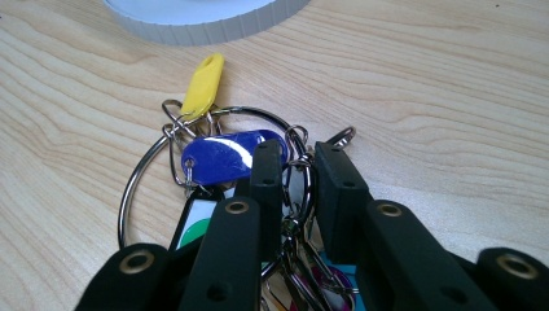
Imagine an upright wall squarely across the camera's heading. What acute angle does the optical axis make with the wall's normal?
63°

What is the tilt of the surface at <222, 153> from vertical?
76°

